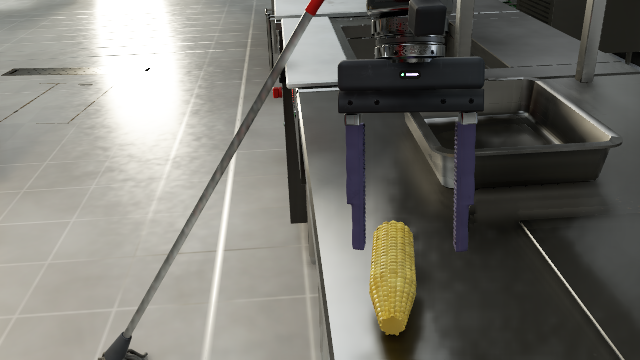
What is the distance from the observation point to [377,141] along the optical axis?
1.014 metres

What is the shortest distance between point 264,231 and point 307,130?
57.87 inches

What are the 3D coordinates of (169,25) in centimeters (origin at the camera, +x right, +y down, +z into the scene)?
(-158.5, -162.8, 637.9)

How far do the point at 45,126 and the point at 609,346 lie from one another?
374.0cm

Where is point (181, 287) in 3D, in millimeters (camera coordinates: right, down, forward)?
(-494, 384, 2161)

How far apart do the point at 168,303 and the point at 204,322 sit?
17.8 centimetres

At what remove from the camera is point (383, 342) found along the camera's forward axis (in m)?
0.570

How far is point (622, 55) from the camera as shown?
15.312 ft

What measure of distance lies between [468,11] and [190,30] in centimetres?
531.9

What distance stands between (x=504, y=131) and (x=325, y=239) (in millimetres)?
449

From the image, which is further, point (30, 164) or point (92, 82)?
point (92, 82)

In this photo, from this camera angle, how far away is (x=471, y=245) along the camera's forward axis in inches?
28.20

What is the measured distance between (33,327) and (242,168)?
132.3 centimetres

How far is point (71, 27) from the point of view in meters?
6.450

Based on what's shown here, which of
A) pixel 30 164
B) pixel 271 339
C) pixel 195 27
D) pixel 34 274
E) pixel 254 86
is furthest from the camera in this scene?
pixel 195 27

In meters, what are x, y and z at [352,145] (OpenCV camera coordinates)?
(0.030, -0.032, 0.562)

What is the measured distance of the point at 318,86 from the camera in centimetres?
129.5

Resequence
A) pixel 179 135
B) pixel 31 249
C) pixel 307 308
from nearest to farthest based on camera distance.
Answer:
pixel 307 308
pixel 31 249
pixel 179 135

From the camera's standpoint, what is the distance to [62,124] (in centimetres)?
373.5

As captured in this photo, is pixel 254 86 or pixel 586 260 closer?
pixel 586 260

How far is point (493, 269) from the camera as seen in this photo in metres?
0.671

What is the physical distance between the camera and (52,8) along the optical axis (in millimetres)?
7569
